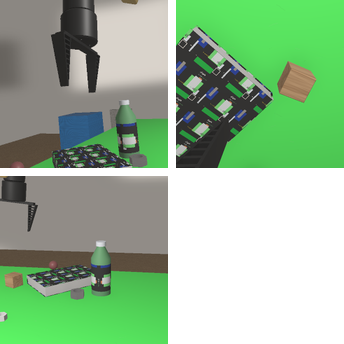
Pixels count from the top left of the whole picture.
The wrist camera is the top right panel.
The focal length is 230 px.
Measure the sideways offset of the book from the jaws. I need it in m. Use signs: + is right.
-0.146

In which direction and by how much should the end effector translate sideways to align with the block in m? Use signs: + is right.
0.006

After a 0.2 m push forward along its pointing axis, is the end effector still shy of the block?
No

